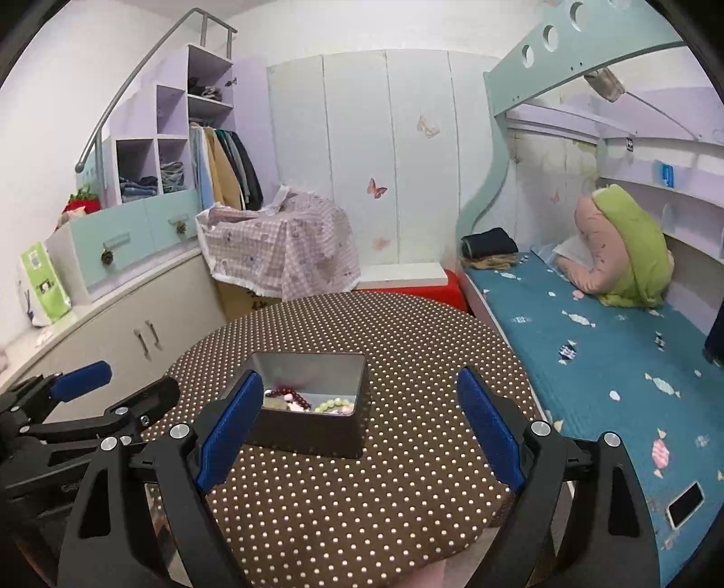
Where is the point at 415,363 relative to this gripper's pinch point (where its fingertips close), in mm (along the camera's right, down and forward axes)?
(82, 53, 258)

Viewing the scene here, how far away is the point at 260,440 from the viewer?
0.26m

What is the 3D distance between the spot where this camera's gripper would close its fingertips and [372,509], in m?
0.16

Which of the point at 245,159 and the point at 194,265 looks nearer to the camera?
the point at 194,265

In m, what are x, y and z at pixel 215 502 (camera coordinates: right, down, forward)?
(-0.143, 0.202, 0.200)

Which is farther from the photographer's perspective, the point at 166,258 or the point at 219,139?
the point at 219,139

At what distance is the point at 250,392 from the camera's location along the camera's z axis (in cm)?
10.2

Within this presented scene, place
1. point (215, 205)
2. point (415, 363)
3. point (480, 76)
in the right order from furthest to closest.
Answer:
point (480, 76)
point (215, 205)
point (415, 363)

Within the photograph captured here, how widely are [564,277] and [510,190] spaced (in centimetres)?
66.7

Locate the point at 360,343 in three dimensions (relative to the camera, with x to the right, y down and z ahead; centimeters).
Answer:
(0.7, 6.9, 45.2)

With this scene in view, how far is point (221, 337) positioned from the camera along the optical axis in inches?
20.05

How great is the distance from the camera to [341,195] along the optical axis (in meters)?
1.71

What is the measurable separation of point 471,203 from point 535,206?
48.7 centimetres

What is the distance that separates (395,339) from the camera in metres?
0.45

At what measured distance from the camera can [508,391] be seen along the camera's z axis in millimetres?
304

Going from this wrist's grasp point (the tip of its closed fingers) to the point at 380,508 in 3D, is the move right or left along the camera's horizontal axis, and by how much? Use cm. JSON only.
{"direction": "right", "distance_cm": 2.0}

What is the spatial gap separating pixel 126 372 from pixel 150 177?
2.734 feet

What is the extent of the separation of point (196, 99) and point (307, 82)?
729 millimetres

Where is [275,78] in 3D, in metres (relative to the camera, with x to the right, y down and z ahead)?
(-0.542, -1.492, 1.368)

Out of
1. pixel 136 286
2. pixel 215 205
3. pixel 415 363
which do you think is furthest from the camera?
pixel 215 205

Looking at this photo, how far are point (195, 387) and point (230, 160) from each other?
1443 mm

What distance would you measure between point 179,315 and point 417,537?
1137 millimetres

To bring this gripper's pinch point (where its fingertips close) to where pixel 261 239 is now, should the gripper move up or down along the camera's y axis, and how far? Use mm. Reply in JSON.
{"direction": "up", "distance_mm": 290}

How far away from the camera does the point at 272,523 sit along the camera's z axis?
0.603 feet

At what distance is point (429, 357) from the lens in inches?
15.67

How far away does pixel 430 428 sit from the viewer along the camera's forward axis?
27.8cm

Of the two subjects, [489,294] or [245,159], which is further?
[245,159]
